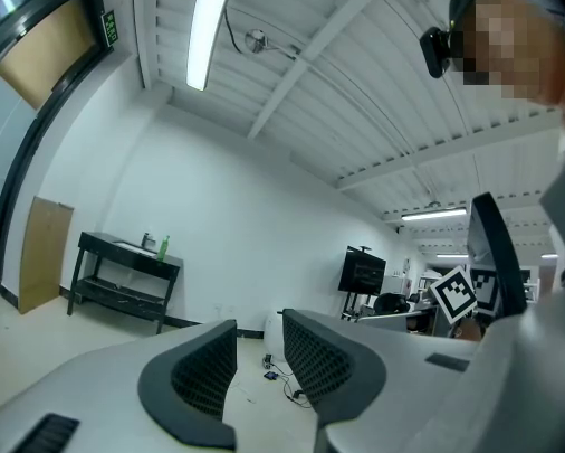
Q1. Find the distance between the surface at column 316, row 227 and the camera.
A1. 2.95 m.

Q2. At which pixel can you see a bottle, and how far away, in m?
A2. column 163, row 247, 1.43 m

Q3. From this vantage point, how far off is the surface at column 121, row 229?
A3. 1.52 m.

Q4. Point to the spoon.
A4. Not in frame.

